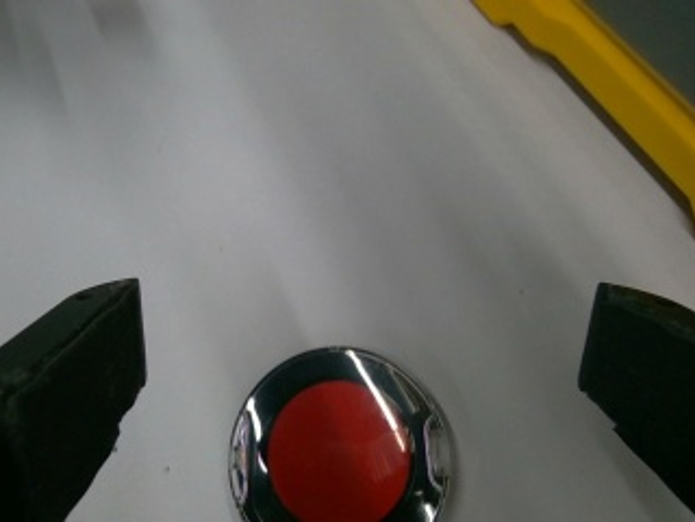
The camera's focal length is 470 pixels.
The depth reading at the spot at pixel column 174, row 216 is seventeen centimetres.
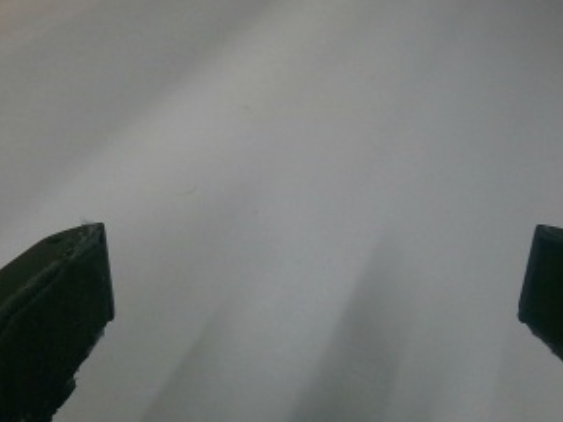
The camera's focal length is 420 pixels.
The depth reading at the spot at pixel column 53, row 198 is sixteen centimetres.
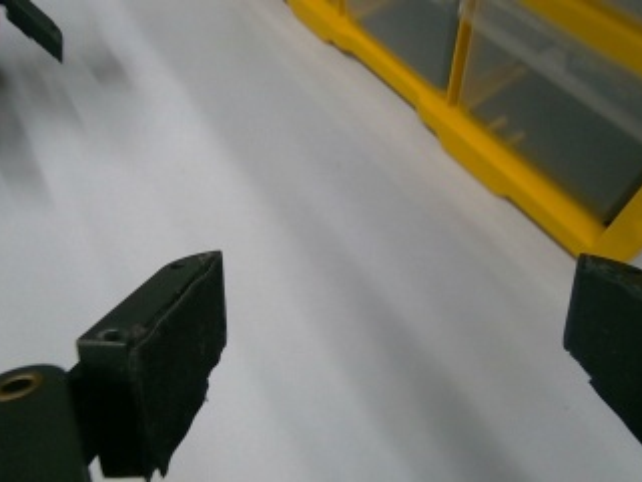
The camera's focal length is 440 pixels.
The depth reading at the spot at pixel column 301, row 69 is thirty-four centimetres.
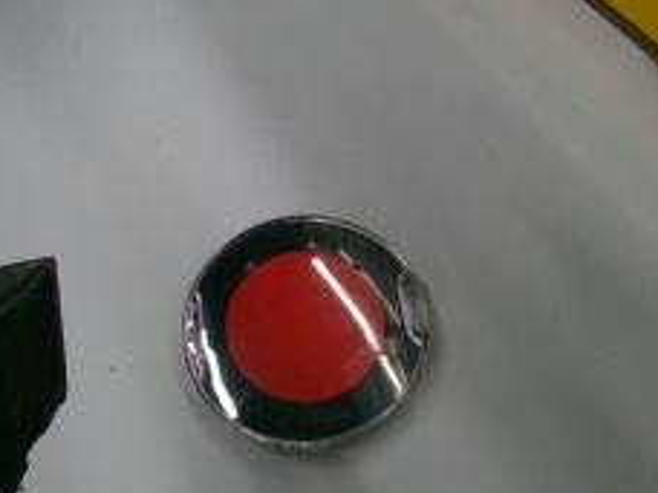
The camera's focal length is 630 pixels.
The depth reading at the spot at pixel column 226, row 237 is eighteen centimetres.
